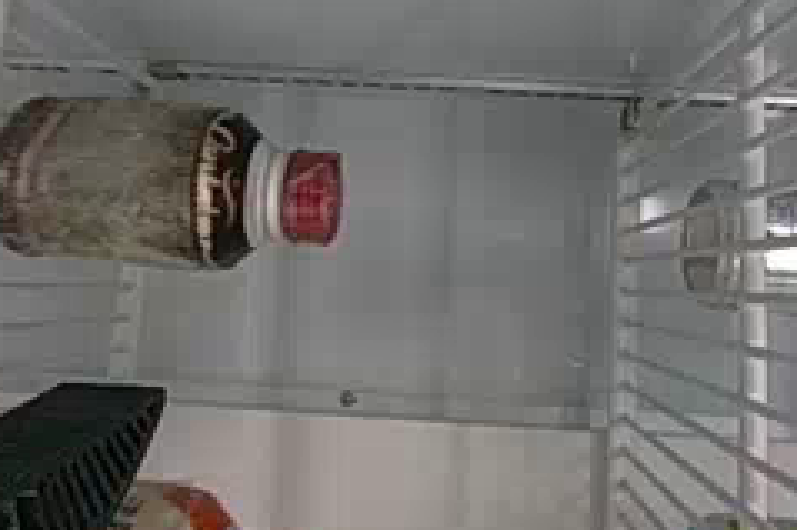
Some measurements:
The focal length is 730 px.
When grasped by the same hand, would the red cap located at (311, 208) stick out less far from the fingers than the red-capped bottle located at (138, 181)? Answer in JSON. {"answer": "yes"}
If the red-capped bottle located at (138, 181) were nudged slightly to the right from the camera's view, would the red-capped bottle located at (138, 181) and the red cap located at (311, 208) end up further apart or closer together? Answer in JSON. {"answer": "closer together"}
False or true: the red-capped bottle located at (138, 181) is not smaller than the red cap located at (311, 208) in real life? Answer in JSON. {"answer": "true"}
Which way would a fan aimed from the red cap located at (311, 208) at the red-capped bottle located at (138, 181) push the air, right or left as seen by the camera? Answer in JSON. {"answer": "left"}
